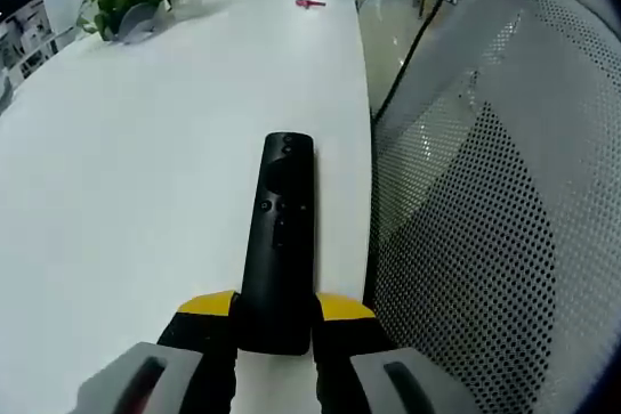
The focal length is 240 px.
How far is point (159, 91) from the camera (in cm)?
25.8
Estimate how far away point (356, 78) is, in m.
0.27
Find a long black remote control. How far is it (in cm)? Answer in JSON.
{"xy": [273, 305], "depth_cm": 10.2}
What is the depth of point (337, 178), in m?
0.17
